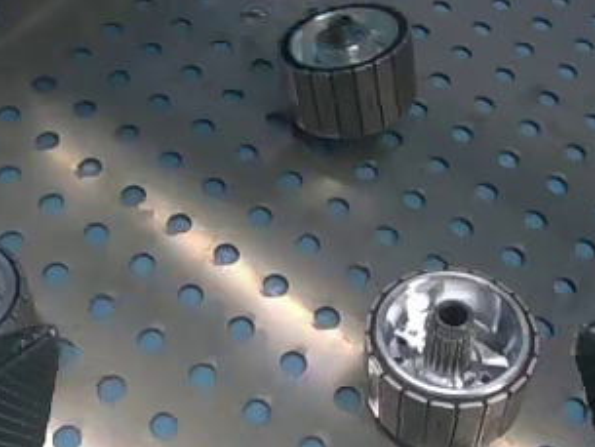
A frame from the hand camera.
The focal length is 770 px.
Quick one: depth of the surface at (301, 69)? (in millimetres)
About 214 mm.

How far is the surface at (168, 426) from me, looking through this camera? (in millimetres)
About 176 mm.

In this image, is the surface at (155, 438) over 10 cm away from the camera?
Yep.

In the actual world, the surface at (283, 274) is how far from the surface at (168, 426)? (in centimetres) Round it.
About 5 cm.

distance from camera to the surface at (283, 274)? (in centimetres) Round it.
About 21 cm.

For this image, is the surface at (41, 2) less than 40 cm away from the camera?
Yep.

